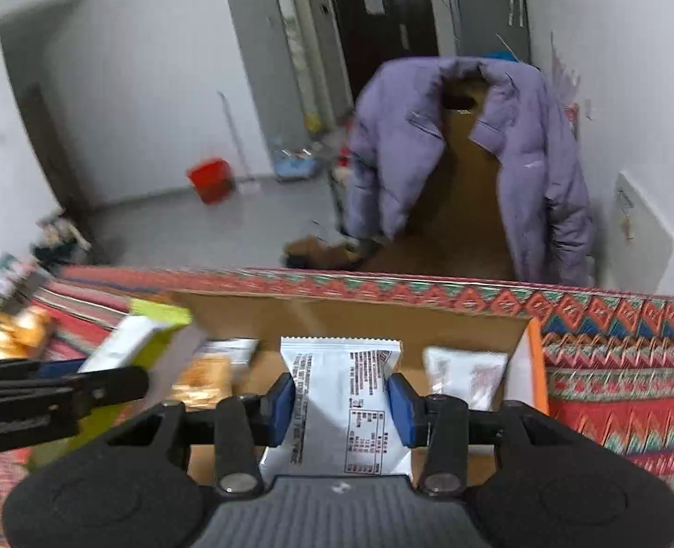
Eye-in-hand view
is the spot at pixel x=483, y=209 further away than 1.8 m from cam No
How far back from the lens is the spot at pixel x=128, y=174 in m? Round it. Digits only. 3.0
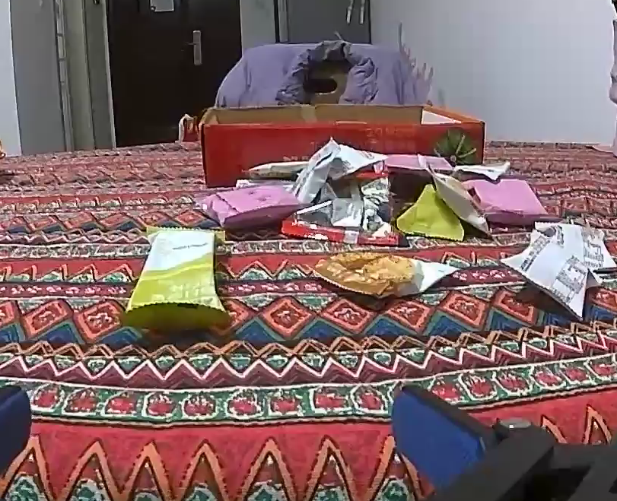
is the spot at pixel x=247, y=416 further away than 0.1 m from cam Yes
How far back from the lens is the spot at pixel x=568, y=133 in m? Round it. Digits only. 1.3
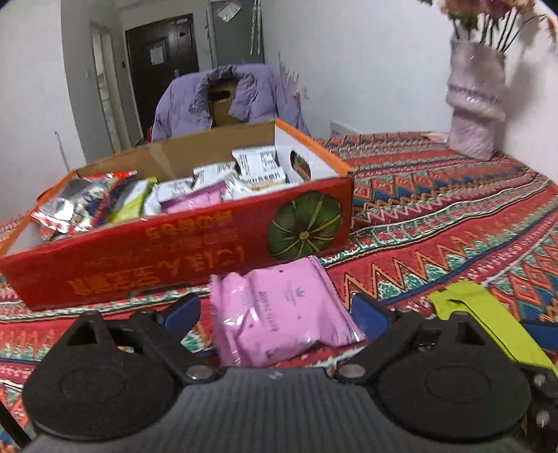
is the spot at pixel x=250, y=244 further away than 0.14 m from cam Yes
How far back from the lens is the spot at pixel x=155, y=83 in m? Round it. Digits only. 3.5
